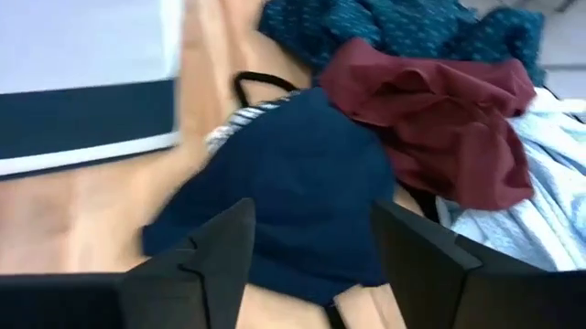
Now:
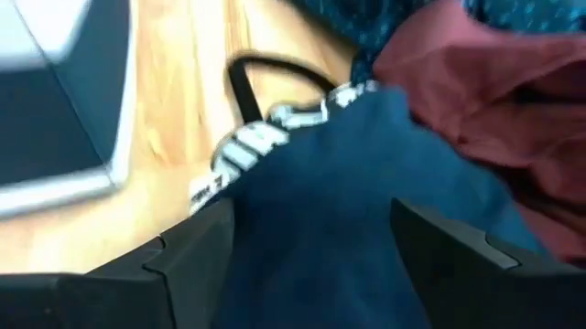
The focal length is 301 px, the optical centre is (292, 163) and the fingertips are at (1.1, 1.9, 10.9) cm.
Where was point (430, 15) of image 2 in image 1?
[346, 48]
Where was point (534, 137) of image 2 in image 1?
[397, 111]
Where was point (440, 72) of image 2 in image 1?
[346, 79]
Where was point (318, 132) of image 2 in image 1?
[274, 111]
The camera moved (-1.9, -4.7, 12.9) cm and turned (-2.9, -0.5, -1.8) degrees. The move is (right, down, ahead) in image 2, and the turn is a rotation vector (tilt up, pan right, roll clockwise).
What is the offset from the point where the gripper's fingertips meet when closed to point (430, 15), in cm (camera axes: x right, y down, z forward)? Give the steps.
In image 1: (346, 48)
Lens distortion: small
Corrected for the turn = (346, 48) rotated by (2.9, 0.5, 1.8) degrees = (354, 32)
Disparity in x = 354 - 430 = -76 px
Pixels from centre = 354 - 292 = 62 px
Depth = (focal length · move right - pixels from centre · move ahead) / disparity = (301 · (-1.9) - 62 · 12.9) / (-76) = (-571.9 - 799.8) / (-76) = -1371.7 / (-76) = 18.0 cm
Right of the camera ≈ 8.4 cm
Down from the camera ≈ -9.0 cm
From the fingertips = (right, down, depth) - fingertips = (8.4, -9.0, 18.0) - (1.1, 1.9, 10.9) = (7.3, -10.9, 7.1) cm
Between the fingers? no
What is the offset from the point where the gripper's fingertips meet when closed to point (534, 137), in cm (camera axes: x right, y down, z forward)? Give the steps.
In image 1: (397, 111)
Lens distortion: small
Corrected for the turn = (397, 111) rotated by (2.9, 0.5, 1.8) degrees = (403, 98)
Disparity in x = 403 - 534 = -131 px
Pixels from centre = 403 - 292 = 111 px
Depth = (focal length · move right - pixels from centre · move ahead) / disparity = (301 · (-1.9) - 111 · 12.9) / (-131) = (-571.9 - 1431.9) / (-131) = -2003.8 / (-131) = 15.3 cm
Right of the camera ≈ 12.5 cm
Down from the camera ≈ -1.4 cm
From the fingertips = (right, down, depth) - fingertips = (12.5, -1.4, 15.3) - (1.1, 1.9, 10.9) = (11.4, -3.3, 4.4) cm
Between the fingers? no
